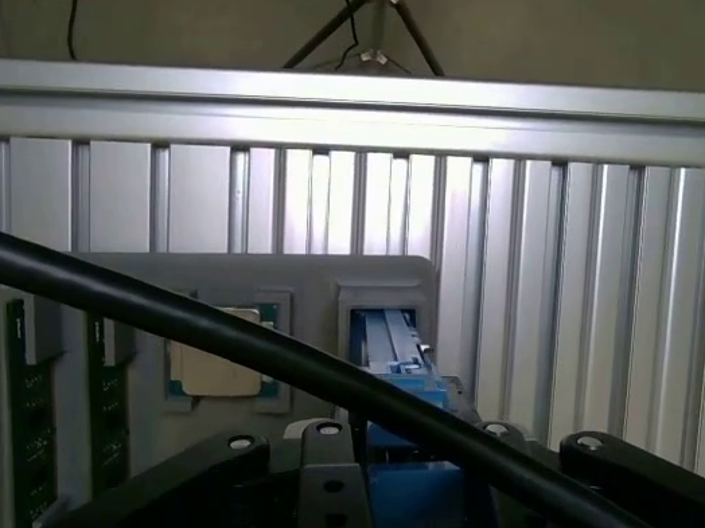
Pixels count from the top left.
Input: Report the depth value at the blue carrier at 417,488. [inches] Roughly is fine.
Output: 4 inches
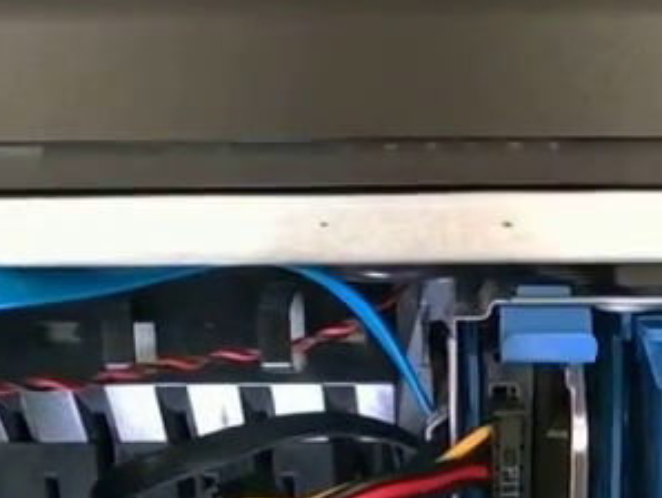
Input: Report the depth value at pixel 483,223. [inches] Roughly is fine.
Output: 5 inches
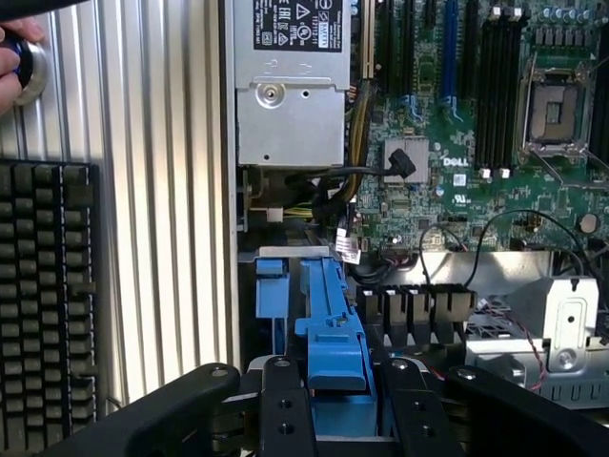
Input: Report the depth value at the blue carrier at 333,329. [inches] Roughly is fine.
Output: 5 inches
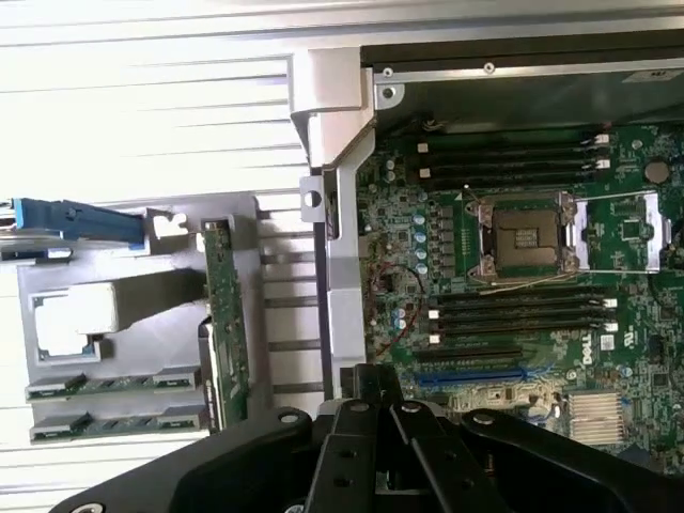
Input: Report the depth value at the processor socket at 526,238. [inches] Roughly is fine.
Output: 14 inches
